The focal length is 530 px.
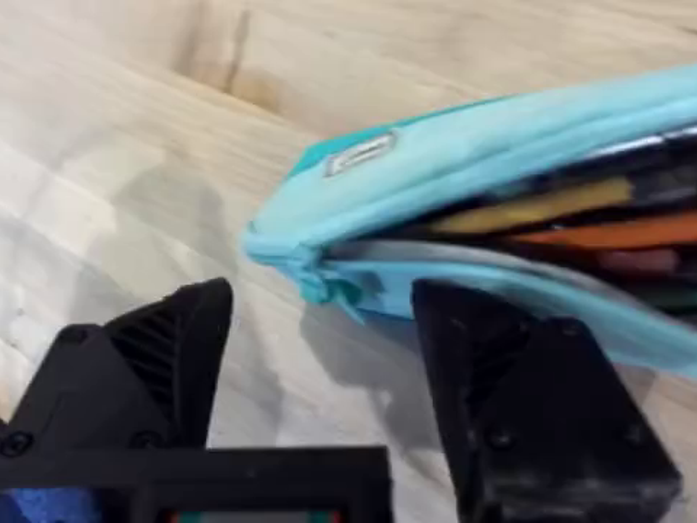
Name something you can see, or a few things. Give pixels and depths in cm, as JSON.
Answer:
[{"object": "orange pen", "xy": [659, 230], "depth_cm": 19.0}, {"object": "bag", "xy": [471, 153], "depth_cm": 18.7}]

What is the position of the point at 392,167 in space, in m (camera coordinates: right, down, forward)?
(0.016, -0.035, 0.201)

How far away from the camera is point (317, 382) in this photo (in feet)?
0.947

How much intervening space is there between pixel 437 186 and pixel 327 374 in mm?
138

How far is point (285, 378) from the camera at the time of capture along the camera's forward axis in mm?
296

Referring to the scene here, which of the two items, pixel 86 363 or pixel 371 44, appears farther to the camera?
pixel 371 44

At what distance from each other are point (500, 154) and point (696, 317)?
0.103m

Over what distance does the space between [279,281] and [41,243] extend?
18.8 centimetres

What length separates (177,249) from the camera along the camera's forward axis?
0.315 metres

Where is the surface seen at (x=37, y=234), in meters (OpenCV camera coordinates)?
(-0.217, -0.019, 0.358)

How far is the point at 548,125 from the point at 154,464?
131mm

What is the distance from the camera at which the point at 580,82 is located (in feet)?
0.754

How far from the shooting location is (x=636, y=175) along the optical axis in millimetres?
188

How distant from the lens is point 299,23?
273 millimetres

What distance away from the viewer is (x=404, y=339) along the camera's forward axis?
269 millimetres

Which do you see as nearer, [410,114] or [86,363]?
[86,363]

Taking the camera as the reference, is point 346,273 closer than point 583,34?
Yes

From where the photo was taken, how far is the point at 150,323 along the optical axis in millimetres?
160
